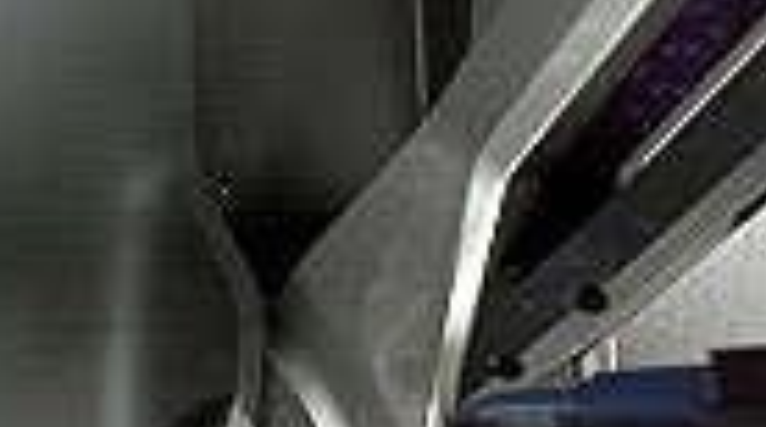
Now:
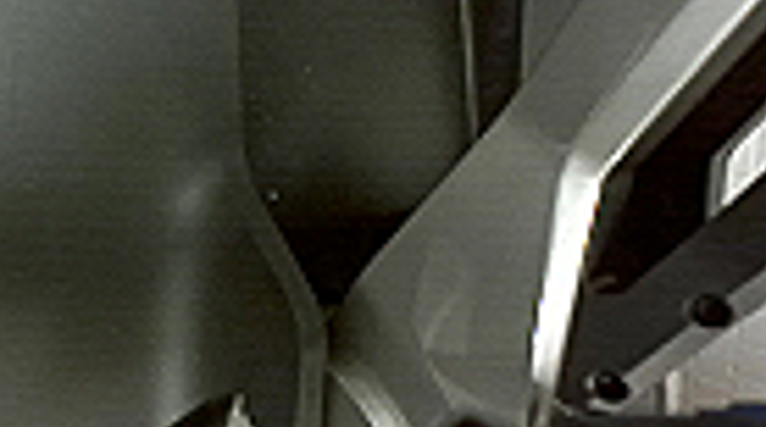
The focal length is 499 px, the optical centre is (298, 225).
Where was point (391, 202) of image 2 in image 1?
[335, 197]
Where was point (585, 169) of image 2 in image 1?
[490, 172]
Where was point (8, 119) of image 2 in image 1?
out of view
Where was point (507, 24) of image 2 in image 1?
[455, 36]
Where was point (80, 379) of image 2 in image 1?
[30, 358]
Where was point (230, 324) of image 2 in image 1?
[176, 308]
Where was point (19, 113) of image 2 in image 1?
out of view
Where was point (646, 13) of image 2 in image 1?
[541, 38]
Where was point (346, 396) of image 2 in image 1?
[283, 378]
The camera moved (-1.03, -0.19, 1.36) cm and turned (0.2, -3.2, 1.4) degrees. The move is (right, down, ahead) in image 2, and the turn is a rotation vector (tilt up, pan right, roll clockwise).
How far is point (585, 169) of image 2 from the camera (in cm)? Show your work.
In image 1: (490, 172)
Lens distortion: small
Corrected for the turn = (490, 172) rotated by (-0.2, 3.2, -1.4) degrees = (521, 167)
Shift in x = 521 - 585 = -64 px
Pixels from centre = 521 - 298 = 223 px
Depth = (focal length × move right - pixels from centre × move ahead) / shift = (499 × (-1.03) - 223 × 1.36) / (-64) = (-513.97 - 303.28) / (-64) = -817.25 / (-64) = 12.8 cm
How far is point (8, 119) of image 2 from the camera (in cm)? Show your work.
In image 1: out of view, so can't triangulate
Depth by eye ≈ 14.0 cm
